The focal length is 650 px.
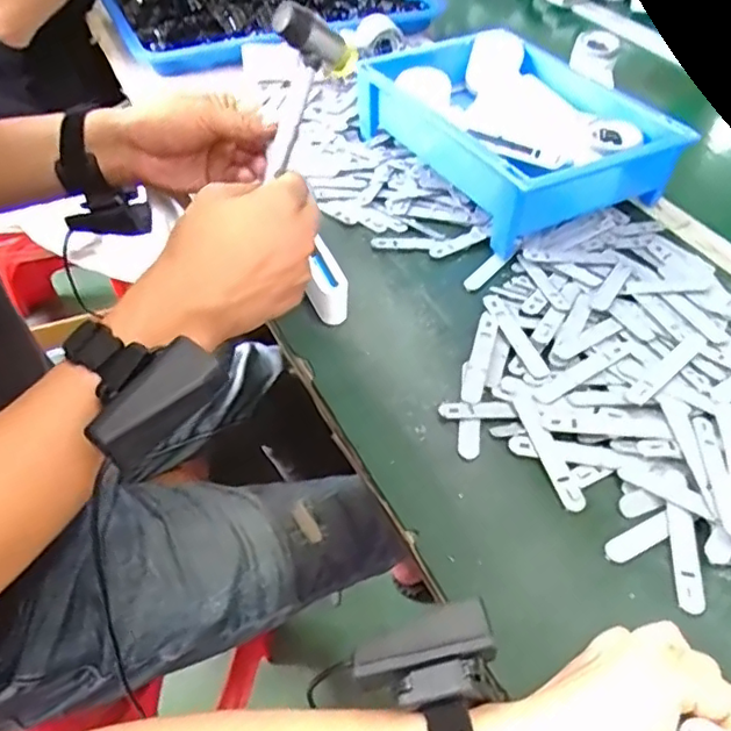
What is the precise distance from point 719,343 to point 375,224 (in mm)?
330

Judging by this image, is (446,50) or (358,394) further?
(446,50)

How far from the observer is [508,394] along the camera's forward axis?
0.491m

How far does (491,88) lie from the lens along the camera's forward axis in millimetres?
787

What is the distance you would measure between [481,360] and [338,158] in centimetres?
34.3

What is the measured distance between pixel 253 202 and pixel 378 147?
0.402 meters

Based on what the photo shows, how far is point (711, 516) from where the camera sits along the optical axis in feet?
1.366

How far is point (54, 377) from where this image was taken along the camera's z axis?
34.0cm

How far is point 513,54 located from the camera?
76.8 cm

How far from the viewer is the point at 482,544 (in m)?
0.411

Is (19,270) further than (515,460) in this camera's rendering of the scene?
Yes

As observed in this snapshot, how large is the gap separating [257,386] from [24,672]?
408mm

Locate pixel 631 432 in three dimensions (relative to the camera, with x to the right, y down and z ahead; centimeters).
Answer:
(18.8, 4.8, 46.0)

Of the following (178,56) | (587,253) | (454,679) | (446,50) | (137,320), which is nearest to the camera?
(454,679)

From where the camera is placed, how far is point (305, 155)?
73.7cm

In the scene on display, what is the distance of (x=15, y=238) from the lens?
3.851 ft

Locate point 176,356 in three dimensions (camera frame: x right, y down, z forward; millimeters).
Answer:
(-97, -5, 334)

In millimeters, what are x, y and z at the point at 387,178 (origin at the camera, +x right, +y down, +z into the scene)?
(24, -205, 713)

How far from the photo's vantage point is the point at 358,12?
1030 mm

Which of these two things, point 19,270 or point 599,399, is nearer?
point 599,399

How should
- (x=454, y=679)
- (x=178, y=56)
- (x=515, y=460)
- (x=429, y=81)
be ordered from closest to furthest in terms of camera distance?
1. (x=454, y=679)
2. (x=515, y=460)
3. (x=429, y=81)
4. (x=178, y=56)

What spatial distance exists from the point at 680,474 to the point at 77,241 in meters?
0.964

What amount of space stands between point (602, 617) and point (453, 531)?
9.9 cm
